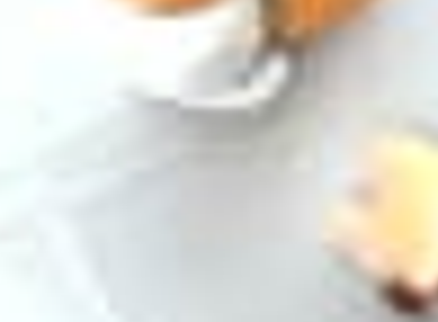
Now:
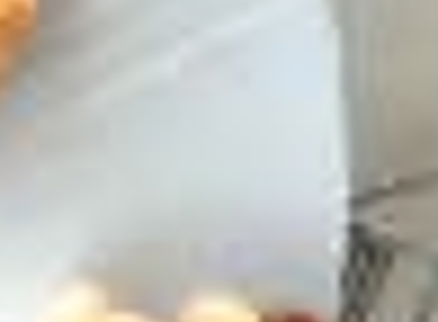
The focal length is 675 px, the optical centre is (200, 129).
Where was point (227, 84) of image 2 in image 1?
out of view
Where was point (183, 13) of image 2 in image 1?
[421, 4]
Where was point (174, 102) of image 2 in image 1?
[420, 52]
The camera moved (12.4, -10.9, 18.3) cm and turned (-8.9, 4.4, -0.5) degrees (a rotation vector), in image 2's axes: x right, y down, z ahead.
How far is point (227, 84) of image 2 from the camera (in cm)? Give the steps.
Match in image 1: out of view, so can't triangulate
Depth ≈ 26.4 cm
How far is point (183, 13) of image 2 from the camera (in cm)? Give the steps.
Match in image 1: (421, 4)
Lens distortion: too large to triangulate
Depth ≈ 25.2 cm
